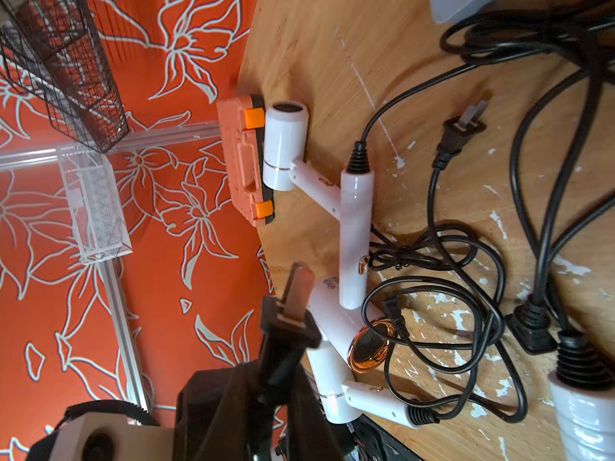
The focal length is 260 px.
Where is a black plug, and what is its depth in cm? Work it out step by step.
Pixel: (463, 127)
Opposite edges: (447, 121), (467, 142)
Size in the image = √((467 - 447)² + (142 - 121)²) = 29 px
Actual size ≈ 2.0 cm
Distance from the camera = focal length · actual size / size in the image = 260 · 2.0 / 29 = 17.9 cm
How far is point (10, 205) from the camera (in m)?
0.704
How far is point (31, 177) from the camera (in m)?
0.729
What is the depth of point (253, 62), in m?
0.544
